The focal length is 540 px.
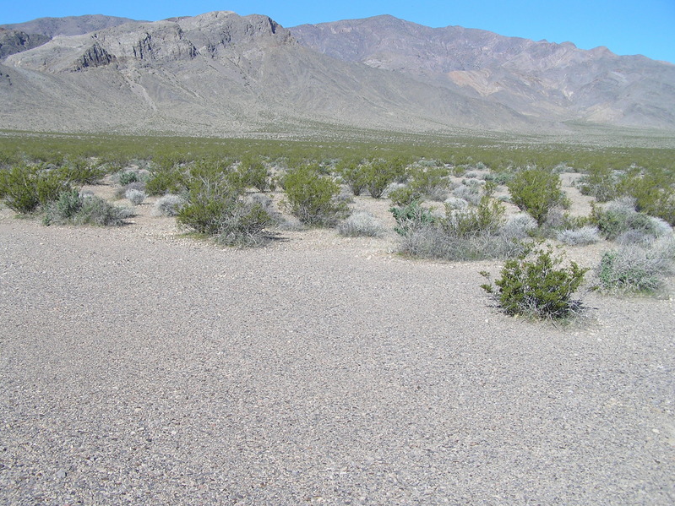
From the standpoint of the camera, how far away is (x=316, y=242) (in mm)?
11265

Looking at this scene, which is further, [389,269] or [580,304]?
[389,269]

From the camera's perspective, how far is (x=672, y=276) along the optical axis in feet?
29.0

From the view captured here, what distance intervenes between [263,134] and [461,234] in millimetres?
70783

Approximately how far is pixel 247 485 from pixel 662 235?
11.4 meters

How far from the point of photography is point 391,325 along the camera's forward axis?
6.44m

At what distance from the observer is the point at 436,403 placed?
4.63 metres

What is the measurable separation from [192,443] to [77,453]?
30.8 inches

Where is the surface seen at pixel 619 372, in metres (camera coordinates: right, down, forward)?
(2.78, 1.18, 5.29)

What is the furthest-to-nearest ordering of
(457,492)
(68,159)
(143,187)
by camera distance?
(68,159)
(143,187)
(457,492)

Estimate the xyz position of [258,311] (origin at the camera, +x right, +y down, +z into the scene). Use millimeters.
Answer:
(-1013, 743, 6835)

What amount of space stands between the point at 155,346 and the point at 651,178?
801 inches

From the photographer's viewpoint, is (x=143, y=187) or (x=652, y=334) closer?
(x=652, y=334)

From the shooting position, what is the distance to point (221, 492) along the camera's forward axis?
3.46 m

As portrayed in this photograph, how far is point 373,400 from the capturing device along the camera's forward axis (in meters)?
4.64

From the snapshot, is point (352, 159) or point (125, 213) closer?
point (125, 213)

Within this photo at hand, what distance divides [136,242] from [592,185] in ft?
59.4

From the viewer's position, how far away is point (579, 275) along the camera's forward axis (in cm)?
674

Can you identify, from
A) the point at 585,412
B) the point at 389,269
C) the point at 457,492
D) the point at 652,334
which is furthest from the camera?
the point at 389,269

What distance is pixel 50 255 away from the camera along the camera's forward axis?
30.8 ft

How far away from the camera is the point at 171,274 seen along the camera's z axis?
838cm

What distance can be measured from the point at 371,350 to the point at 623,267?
4.70 m

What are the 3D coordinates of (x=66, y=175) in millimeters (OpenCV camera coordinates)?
(-8063, -2311, 15931)
